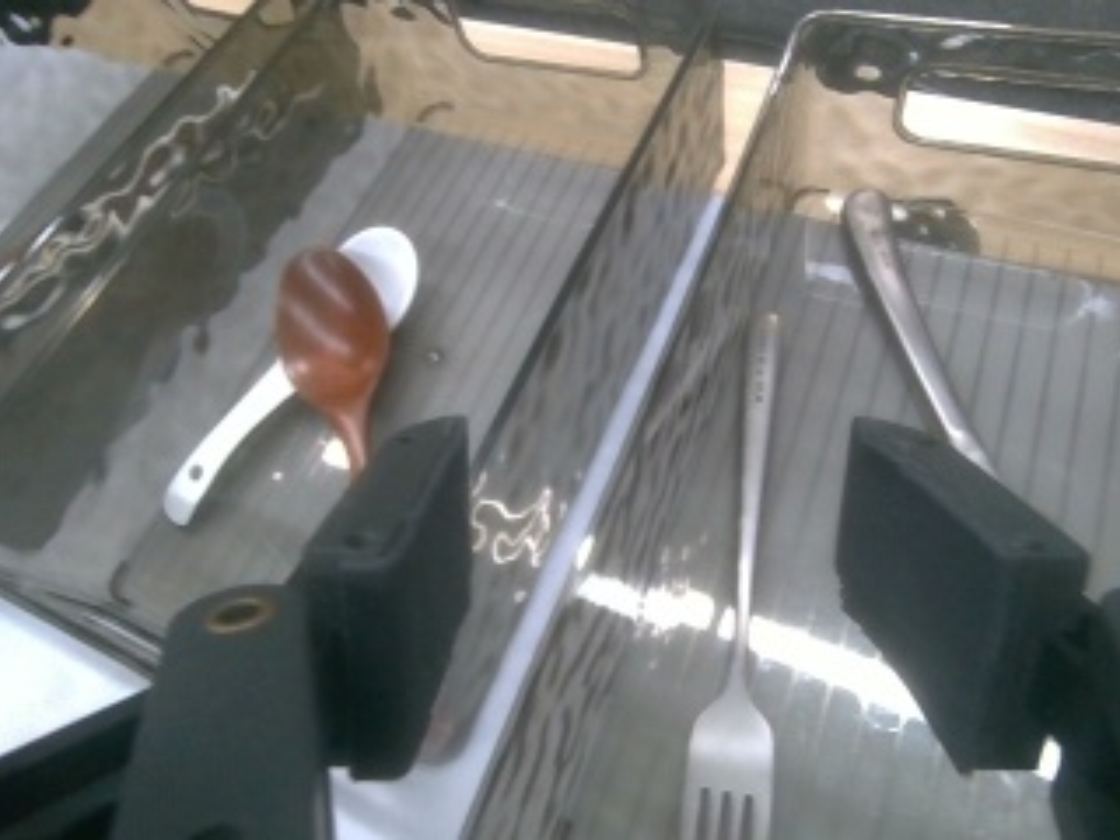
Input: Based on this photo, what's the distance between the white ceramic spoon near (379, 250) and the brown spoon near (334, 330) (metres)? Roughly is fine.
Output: 0.04 metres
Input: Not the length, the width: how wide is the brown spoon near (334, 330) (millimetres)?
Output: 38 millimetres
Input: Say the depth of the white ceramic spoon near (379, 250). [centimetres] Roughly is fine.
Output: 29 centimetres
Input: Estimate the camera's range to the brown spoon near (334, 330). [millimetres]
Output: 269 millimetres
